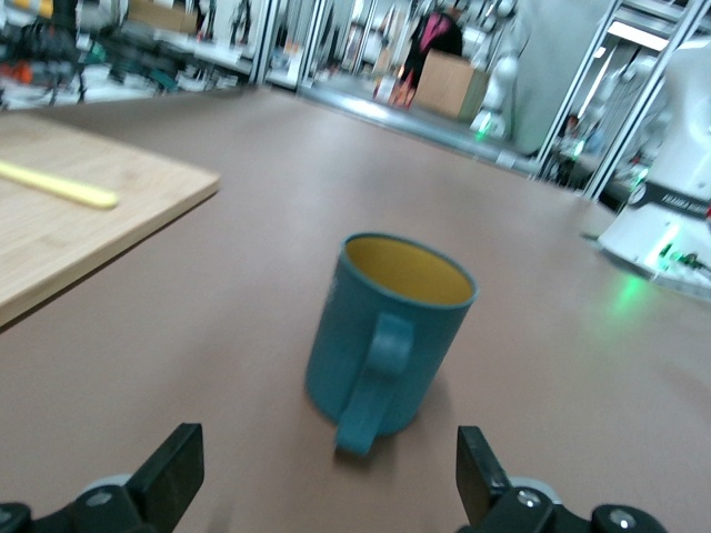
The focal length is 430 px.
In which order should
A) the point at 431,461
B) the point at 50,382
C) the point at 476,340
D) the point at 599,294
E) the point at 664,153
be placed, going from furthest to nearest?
the point at 664,153, the point at 599,294, the point at 476,340, the point at 431,461, the point at 50,382

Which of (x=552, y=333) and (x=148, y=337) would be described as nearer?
(x=148, y=337)

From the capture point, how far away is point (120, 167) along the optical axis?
0.438 metres

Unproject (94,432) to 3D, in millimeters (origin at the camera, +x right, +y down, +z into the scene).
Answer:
(-124, 76, 201)

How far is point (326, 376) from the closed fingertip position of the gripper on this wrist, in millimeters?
80

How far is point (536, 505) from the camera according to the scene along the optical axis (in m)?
0.100

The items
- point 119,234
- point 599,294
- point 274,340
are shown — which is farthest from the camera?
point 599,294

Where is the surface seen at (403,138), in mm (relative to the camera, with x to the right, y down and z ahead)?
(144, -426, 1376)

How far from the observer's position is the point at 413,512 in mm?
214

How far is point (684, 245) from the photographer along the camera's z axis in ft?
2.461

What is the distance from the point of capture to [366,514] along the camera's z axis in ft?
0.675

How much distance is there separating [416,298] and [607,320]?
14.50 inches

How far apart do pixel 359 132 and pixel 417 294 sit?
1016mm

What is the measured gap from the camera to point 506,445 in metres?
0.277

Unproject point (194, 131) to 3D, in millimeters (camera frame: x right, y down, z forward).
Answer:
(-270, -231, 706)

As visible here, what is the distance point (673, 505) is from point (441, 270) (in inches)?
8.40

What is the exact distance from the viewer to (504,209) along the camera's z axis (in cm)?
90.7

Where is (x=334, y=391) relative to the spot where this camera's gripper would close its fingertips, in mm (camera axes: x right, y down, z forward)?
(-3, 5, 75)

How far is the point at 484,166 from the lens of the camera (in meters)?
1.369

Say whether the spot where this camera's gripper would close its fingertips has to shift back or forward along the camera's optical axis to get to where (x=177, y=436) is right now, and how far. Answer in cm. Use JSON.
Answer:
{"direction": "back", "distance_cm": 2.8}

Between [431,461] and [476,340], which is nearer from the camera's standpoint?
[431,461]

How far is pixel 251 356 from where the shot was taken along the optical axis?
0.914 ft

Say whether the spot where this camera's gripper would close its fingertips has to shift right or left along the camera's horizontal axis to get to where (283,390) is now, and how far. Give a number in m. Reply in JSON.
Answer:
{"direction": "left", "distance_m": 0.035}

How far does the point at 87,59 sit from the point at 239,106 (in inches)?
12.32

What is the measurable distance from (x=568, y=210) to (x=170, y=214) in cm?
103.2

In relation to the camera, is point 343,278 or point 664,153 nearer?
point 343,278

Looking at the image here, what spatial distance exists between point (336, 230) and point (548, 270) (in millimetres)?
328
